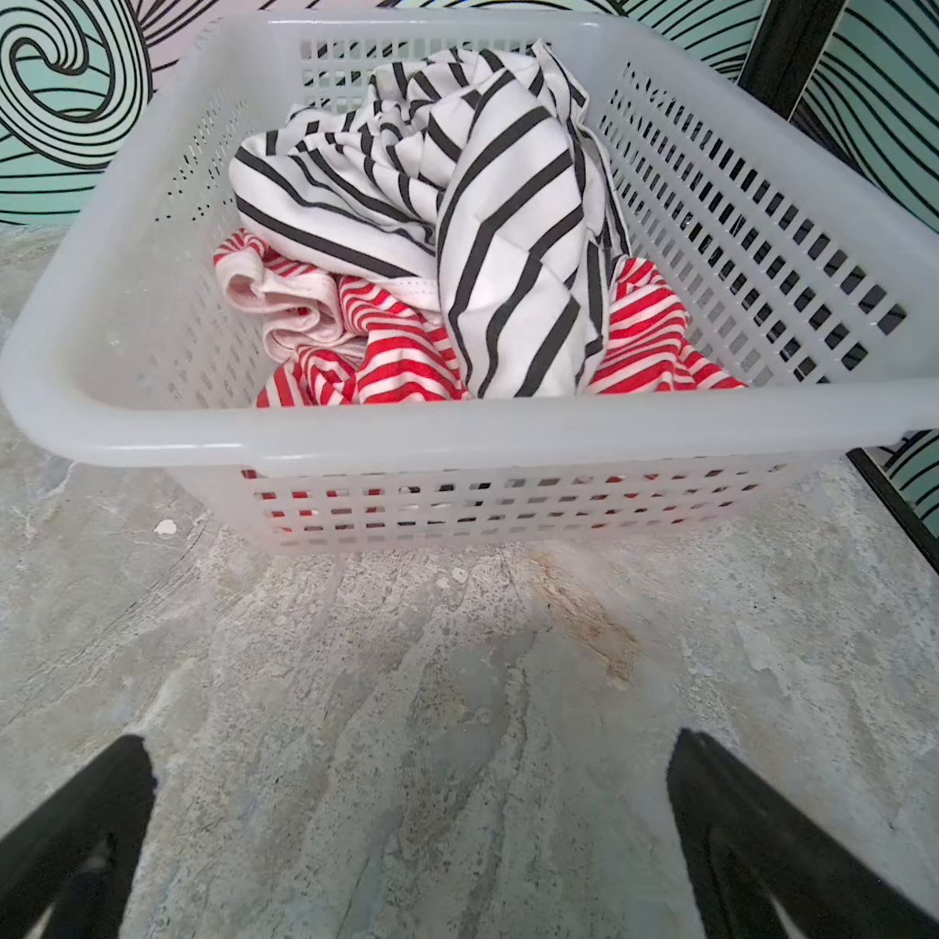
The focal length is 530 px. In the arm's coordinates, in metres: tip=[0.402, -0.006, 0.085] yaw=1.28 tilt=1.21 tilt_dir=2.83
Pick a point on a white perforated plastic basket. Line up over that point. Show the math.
White perforated plastic basket: pixel (879, 340)
Going straight down, the gripper lands at: (381, 850)
Offset right in the image ~ 0.154 m
Offset up in the image ~ 0.116 m
Image right, in the arm's axes = (cos(yaw), sin(yaw)) = (cos(1.28), sin(1.28)) = (0.287, 0.958)
Image up, in the arm's axes = (-sin(yaw), cos(yaw)) = (-0.958, 0.287)
Move = offset right * image right + offset up * image up = 0.154 * (0.287, 0.958) + 0.116 * (-0.958, 0.287) = (-0.067, 0.181) m
New position = tip + move = (0.402, -0.006) + (-0.067, 0.181) = (0.335, 0.175) m
Distance to move = sqrt((-0.067)**2 + 0.181**2) = 0.193 m
Lined up already (within 0.02 m)? 0.193 >= 0.02, so no
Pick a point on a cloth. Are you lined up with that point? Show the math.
Cloth: pixel (498, 246)
Going straight down, the gripper lands at: (381, 850)
Offset right in the image ~ 0.036 m
Offset up in the image ~ 0.157 m
Image right, in the arm's axes = (cos(yaw), sin(yaw)) = (cos(1.28), sin(1.28)) = (0.287, 0.958)
Image up, in the arm's axes = (-sin(yaw), cos(yaw)) = (-0.958, 0.287)
Move = offset right * image right + offset up * image up = 0.036 * (0.287, 0.958) + 0.157 * (-0.958, 0.287) = (-0.140, 0.080) m
New position = tip + move = (0.402, -0.006) + (-0.140, 0.080) = (0.262, 0.074) m
Distance to move = sqrt((-0.140)**2 + 0.080**2) = 0.161 m
Lined up (within 0.02 m)? 0.161 >= 0.02, so no
